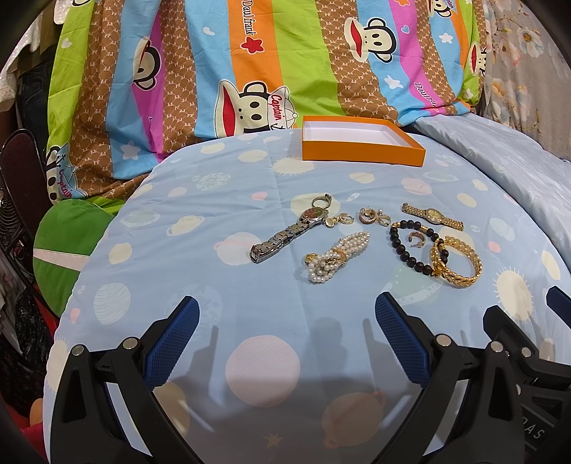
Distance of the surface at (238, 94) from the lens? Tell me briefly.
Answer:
Around 0.461 meters.
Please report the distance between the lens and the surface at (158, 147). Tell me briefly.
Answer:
About 0.512 meters.
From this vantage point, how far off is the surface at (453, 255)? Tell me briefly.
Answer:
That's 0.166 meters.
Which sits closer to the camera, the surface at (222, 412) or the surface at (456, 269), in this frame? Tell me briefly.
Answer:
The surface at (222, 412) is closer.
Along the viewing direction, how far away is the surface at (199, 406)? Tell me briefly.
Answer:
About 0.096 meters.
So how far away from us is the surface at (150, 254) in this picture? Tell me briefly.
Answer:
It's 0.197 meters away.
